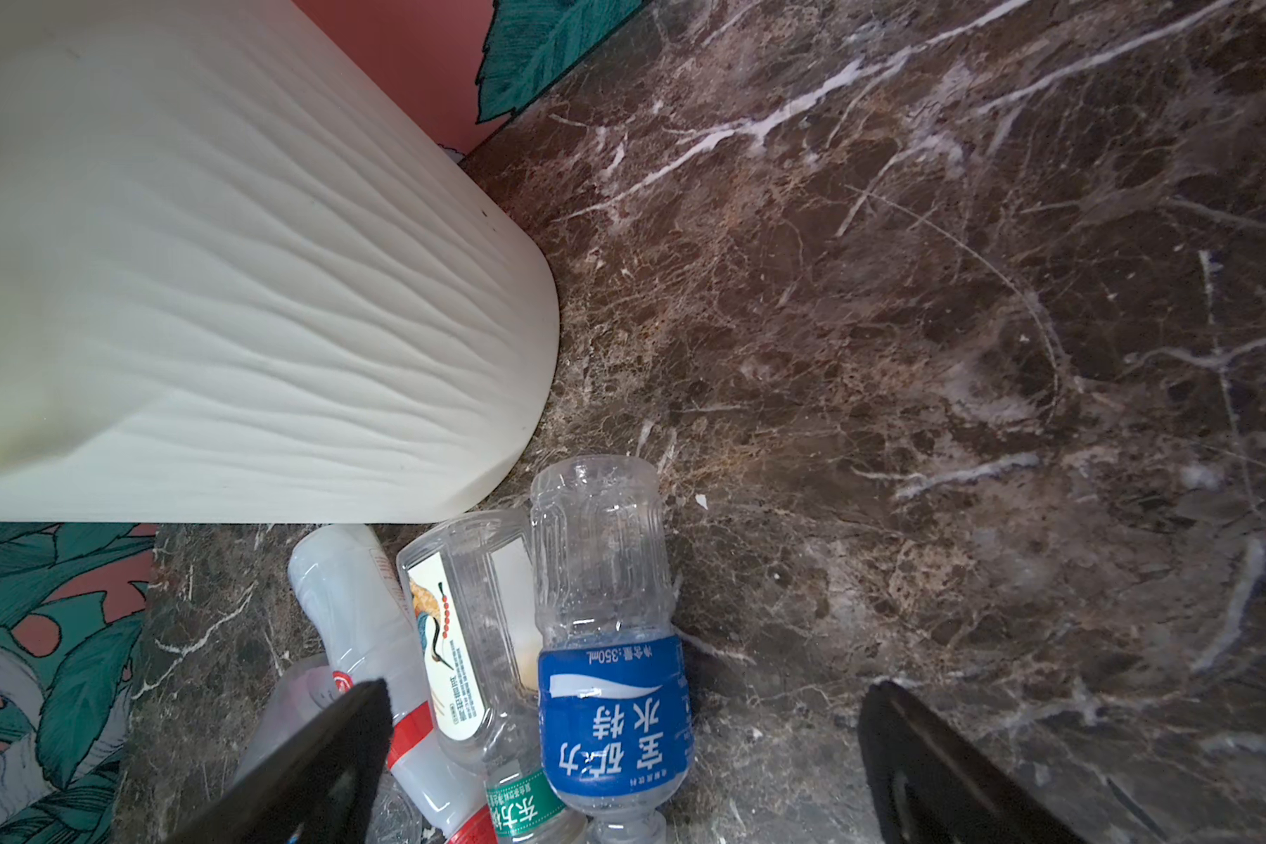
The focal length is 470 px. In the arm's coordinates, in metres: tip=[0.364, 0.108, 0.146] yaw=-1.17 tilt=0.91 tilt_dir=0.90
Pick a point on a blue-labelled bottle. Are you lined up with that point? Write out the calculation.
Blue-labelled bottle: at (610, 701)
Going straight down, the gripper lands at: (789, 646)
Error right in the picture ≈ -0.052 m
Error up in the picture ≈ -0.016 m
Picture right, in the arm's axes = (cos(yaw), sin(yaw)) = (cos(-1.17), sin(-1.17)) = (0.390, -0.921)
Picture up, in the arm's axes = (-sin(yaw), cos(yaw)) = (0.921, 0.390)
Move = error right × picture right + error up × picture up = -0.052 × (0.390, -0.921) + (-0.016) × (0.921, 0.390) = (-0.035, 0.042) m
Target = tip + move = (0.364, 0.108) + (-0.035, 0.042) = (0.329, 0.150) m
Distance to move = √((-0.035)² + 0.042²) = 0.055 m
Lined up (within 0.02 m)? 0.055 ≥ 0.02, so no
